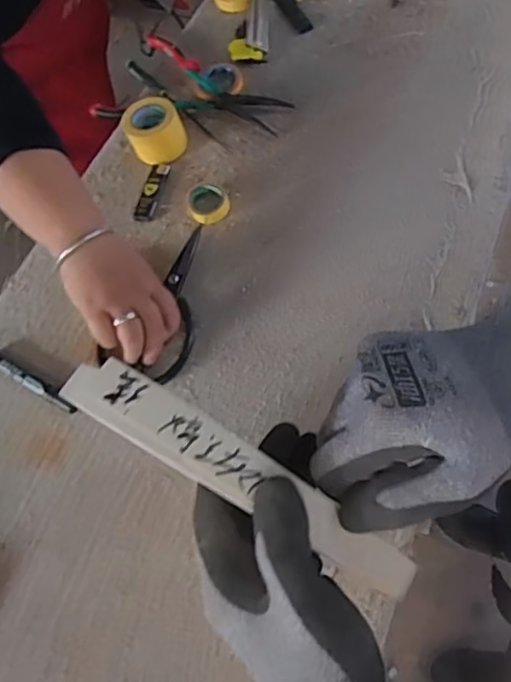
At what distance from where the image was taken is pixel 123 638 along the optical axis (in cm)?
55.0

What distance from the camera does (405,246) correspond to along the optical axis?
626mm

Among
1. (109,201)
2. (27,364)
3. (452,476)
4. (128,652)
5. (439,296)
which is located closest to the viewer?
(452,476)

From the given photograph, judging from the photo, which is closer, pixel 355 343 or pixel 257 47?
pixel 355 343

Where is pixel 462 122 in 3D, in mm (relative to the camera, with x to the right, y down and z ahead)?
(262, -277, 687)

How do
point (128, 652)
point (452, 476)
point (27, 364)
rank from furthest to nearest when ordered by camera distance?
point (27, 364) > point (128, 652) > point (452, 476)

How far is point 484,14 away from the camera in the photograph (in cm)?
74.4

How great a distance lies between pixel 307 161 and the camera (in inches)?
27.58

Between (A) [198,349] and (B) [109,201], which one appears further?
(B) [109,201]

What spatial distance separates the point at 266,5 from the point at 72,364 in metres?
0.577

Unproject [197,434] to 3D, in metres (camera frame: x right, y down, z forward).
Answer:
(-0.027, 0.045, 0.311)

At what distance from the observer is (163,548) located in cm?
56.9

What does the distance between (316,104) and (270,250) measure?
22.0cm

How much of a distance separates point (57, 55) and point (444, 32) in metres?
0.670

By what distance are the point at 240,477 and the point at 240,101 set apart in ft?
1.902

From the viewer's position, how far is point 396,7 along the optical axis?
2.545ft

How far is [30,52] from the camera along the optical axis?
0.981m

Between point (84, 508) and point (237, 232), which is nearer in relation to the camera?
point (84, 508)

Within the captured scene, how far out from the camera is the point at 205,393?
61.2 cm

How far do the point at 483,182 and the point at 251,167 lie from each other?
284 millimetres

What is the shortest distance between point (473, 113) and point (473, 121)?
13mm

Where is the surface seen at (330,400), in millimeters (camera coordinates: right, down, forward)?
(77, 57, 587)

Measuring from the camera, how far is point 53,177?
583 millimetres
